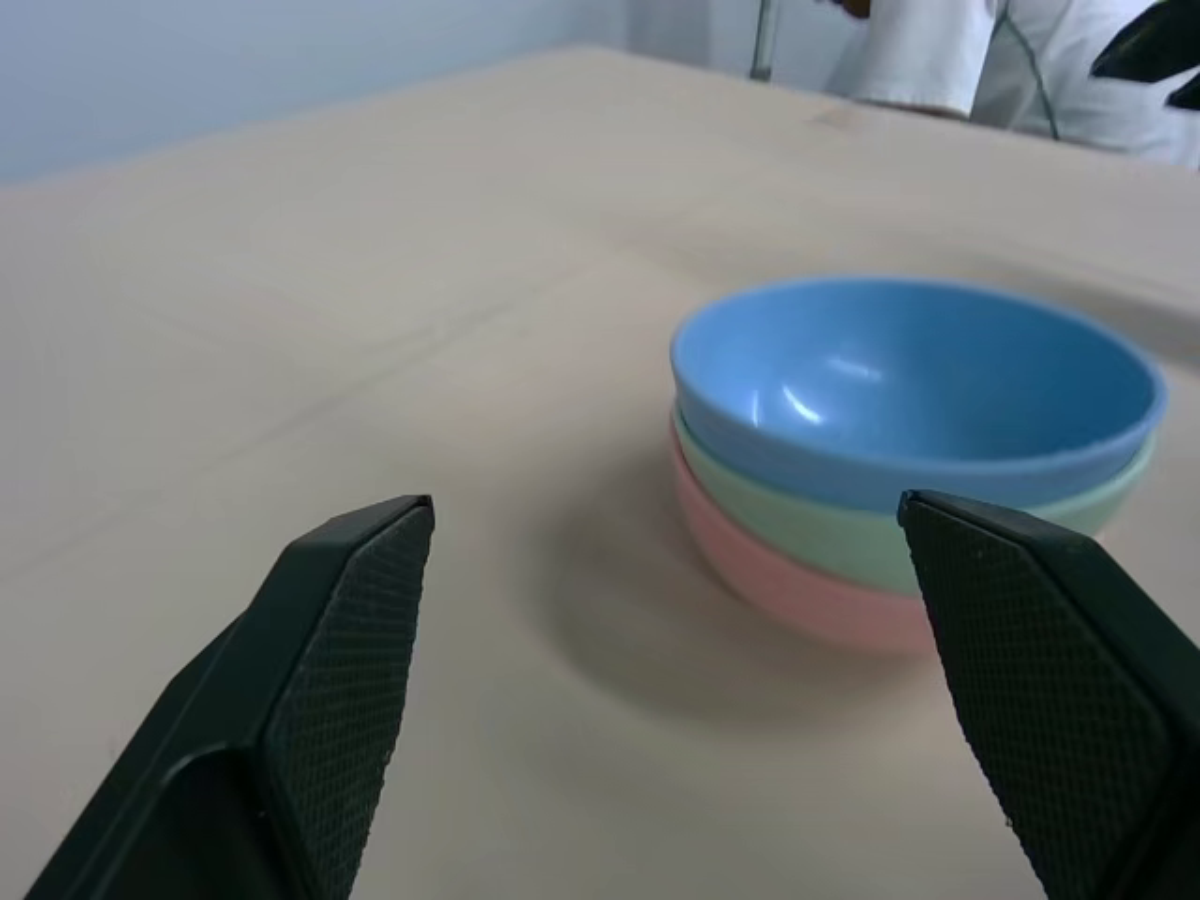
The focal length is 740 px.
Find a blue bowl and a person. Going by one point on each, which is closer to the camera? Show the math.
Blue bowl: pixel (912, 387), depth ~ 27.5 cm
Person: pixel (975, 64), depth ~ 85.8 cm
Depths: 27.5 < 85.8
Closer: blue bowl
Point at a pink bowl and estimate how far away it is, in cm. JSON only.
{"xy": [807, 595], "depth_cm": 20.8}
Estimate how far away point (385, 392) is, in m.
0.333
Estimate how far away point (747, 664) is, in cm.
22.6
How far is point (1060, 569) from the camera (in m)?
0.071
